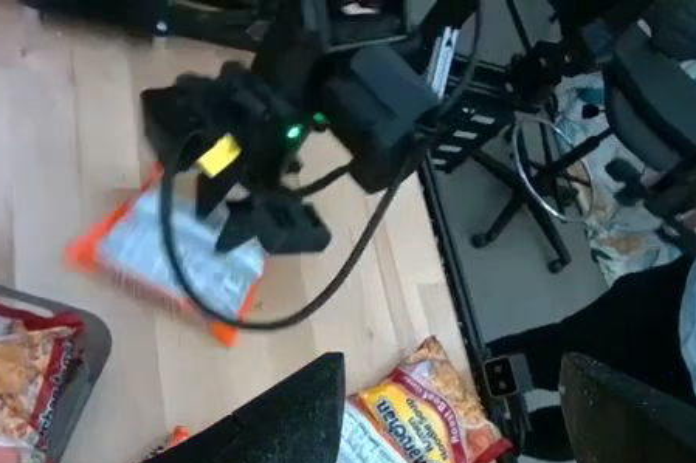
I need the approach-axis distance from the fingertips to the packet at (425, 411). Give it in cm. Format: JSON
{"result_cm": 32.4}
